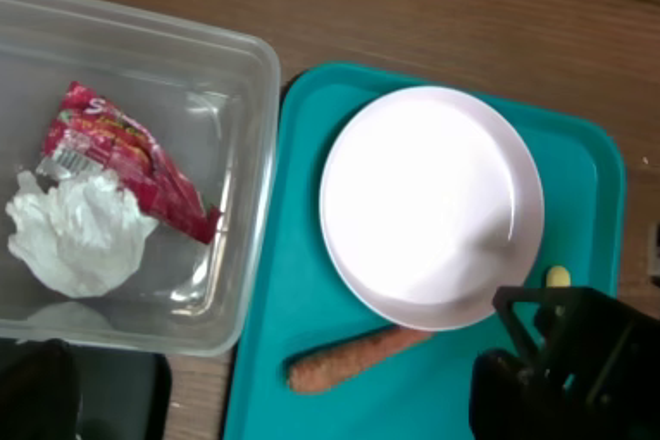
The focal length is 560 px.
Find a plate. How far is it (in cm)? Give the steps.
Location: (431, 199)
Opposite edges: (350, 288), (512, 126)
Apparent span = sqrt((512 - 350)^2 + (288 - 126)^2) = 229 px
Real span: about 18.8 cm
Depth = focal length * real span / apparent span = 560 * 18.8 / 229 = 46.0 cm
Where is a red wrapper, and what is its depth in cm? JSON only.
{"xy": [97, 135], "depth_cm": 38.7}
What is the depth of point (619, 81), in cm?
50.5
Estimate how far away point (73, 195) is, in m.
0.354
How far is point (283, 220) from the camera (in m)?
0.426
